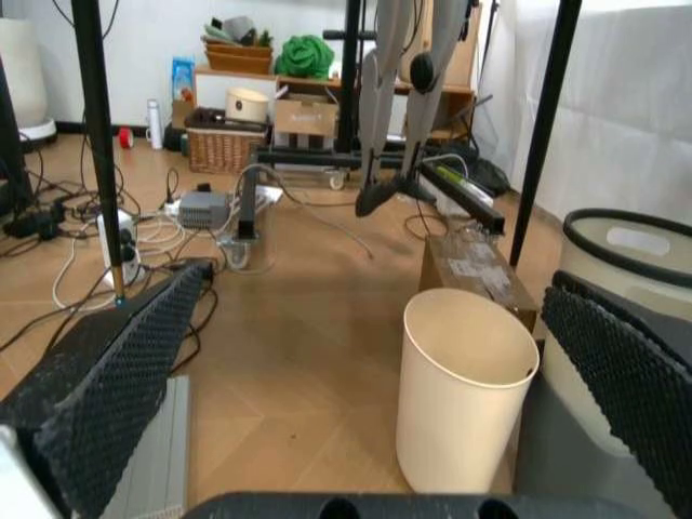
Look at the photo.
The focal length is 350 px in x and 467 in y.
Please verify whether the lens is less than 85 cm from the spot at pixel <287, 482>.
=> Yes.
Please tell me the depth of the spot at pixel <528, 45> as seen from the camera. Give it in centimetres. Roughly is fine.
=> 182 cm.
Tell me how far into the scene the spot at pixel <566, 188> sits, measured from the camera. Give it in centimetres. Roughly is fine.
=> 163 cm.
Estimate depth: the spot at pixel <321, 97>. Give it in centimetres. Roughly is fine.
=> 211 cm.
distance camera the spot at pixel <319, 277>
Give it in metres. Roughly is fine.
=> 1.20 m.
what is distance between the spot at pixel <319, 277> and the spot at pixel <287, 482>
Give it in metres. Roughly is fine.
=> 0.62 m.
